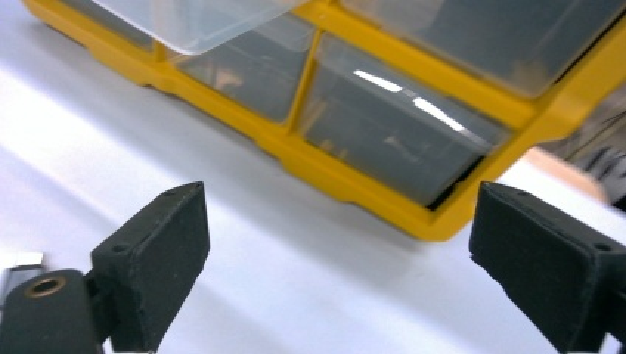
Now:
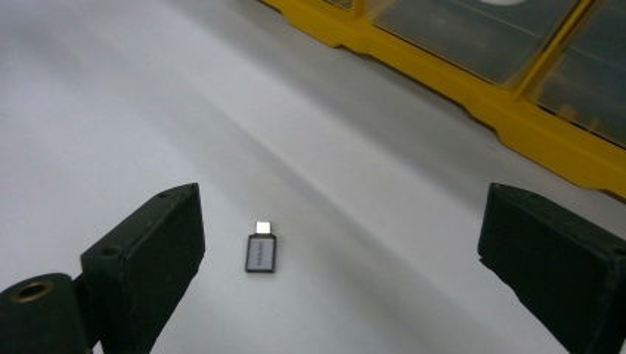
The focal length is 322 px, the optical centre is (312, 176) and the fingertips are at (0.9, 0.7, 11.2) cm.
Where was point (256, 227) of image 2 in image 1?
[22, 259]
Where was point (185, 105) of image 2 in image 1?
out of view
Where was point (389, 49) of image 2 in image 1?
[189, 91]
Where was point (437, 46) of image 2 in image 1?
[228, 91]
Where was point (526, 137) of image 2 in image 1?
[299, 165]
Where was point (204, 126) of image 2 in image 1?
out of view
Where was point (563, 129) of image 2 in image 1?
[323, 158]
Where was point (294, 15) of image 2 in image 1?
[100, 53]
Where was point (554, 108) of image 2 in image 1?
[317, 141]
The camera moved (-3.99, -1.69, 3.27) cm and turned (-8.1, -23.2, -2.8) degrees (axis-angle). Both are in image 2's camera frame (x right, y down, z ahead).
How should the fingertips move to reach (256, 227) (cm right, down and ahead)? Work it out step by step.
Same point in image 1: (22, 259)
Lens distortion: small
With the camera's turn undone = (22, 259) rotated by (8.1, 23.2, 2.8) degrees = (204, 191)
Disparity in x = 204 − 256 = -52 px
Pixels from centre = 204 − 312 = -108 px
Depth = (focal length × move right − pixels from centre × move ahead) ÷ disparity = (322 × (-3.99) − (-108) × 3.27) ÷ (-52) = (-1284.78 − (-353.16)) ÷ (-52) = -931.62 ÷ (-52) = 17.9 cm
Right of the camera = (x − centre x) × depth ÷ focal length = (256 − 312) × 17.9 ÷ 322 = -3.1 cm
Down from the camera = (y − centre y) × depth ÷ focal length = (227 − 176) × 17.9 ÷ 322 = 2.8 cm
Offset = (right, down, depth) − fingertips = (-3.1, 2.8, 17.9) − (0.9, 0.7, 11.2) = (-4.0, 2.1, 6.7) cm
Would closing now pinch that exact spot? no
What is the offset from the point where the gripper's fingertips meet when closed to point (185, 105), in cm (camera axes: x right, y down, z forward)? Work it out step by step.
Same point in image 1: out of view, so can't triangulate
Depth ≈ 21.9 cm
Right of the camera = (x − centre x) × depth ÷ focal length = (185 − 312) × 21.9 ÷ 322 = -8.6 cm
Down from the camera = (y − centre y) × depth ÷ focal length = (105 − 176) × 21.9 ÷ 322 = -4.8 cm
Offset = (right, down, depth) − fingertips = (-8.6, -4.8, 21.9) − (0.9, 0.7, 11.2) = (-9.5, -5.5, 10.7) cm
Would closing now pinch that exact spot? no
